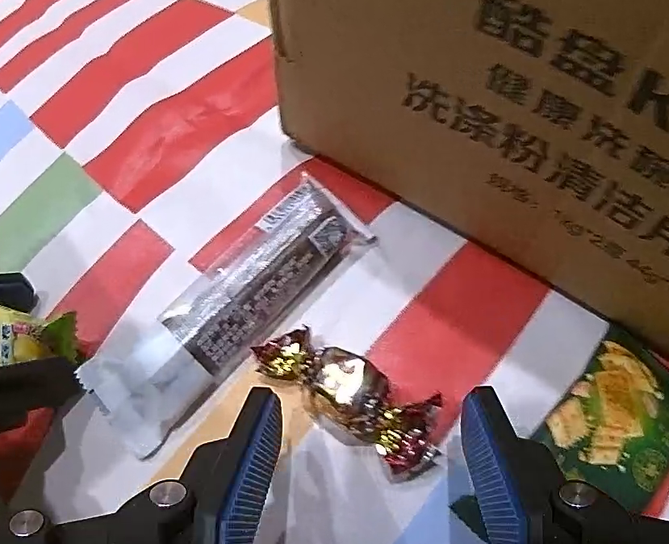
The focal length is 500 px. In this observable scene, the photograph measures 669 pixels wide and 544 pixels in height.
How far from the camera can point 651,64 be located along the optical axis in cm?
7.7

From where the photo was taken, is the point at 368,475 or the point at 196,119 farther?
the point at 196,119

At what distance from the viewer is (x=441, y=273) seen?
0.17 metres

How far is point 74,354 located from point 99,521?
0.283 feet

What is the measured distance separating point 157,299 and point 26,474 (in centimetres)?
7.9

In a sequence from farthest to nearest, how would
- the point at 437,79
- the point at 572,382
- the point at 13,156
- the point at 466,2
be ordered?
the point at 13,156
the point at 572,382
the point at 437,79
the point at 466,2

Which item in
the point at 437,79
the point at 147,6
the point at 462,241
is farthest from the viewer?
the point at 147,6

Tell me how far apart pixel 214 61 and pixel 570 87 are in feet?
0.58

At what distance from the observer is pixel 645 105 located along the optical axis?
3.36 inches

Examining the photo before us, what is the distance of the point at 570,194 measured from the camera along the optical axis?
12.1 centimetres

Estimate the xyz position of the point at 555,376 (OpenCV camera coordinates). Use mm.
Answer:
(71, 34, 147)

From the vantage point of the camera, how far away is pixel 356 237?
6.80 inches

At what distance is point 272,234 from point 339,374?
0.05m

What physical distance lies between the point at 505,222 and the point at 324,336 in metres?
0.07

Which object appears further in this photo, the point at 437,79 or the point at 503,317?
the point at 503,317

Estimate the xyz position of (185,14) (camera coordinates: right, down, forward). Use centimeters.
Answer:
(-8.5, -14.2, 24.1)

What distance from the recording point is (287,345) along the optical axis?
0.485 ft

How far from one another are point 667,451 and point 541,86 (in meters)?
0.12

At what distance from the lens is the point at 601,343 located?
145 millimetres

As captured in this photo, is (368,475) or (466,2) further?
(368,475)

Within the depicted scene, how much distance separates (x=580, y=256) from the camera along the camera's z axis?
0.14 metres

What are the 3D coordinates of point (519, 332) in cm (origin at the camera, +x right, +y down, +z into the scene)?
(6.0, 2.0, 15.5)

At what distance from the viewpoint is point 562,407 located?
0.438ft
